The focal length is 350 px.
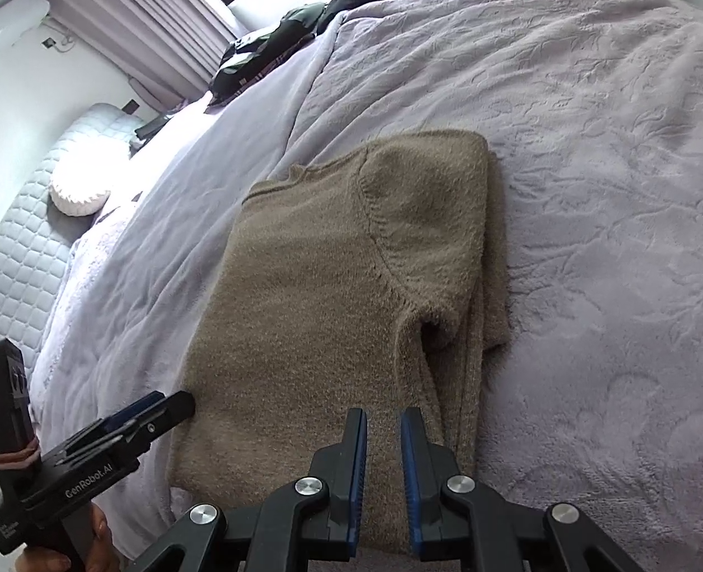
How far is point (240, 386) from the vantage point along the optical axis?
0.173 meters

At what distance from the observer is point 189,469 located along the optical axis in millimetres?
162

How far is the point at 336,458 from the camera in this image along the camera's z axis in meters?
0.085

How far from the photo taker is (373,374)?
13.9 cm

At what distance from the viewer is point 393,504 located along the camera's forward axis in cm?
10.1

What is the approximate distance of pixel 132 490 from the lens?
18.9cm

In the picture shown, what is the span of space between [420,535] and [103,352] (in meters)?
0.551

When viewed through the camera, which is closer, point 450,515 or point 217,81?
point 450,515

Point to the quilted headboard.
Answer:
(15, 246)

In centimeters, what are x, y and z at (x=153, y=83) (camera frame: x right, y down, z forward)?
(-128.5, -134.8, 167.0)

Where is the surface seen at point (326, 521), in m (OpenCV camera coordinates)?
(-0.007, 0.052, 0.064)

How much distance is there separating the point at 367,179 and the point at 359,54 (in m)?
0.409

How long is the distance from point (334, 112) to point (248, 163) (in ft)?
0.477

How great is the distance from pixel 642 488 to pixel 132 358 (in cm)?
46.1

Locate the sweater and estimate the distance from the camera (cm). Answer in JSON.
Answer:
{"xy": [333, 286], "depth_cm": 18.2}

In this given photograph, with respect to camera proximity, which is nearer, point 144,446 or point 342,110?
point 144,446

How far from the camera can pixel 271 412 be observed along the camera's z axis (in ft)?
0.512

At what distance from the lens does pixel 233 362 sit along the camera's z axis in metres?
0.182
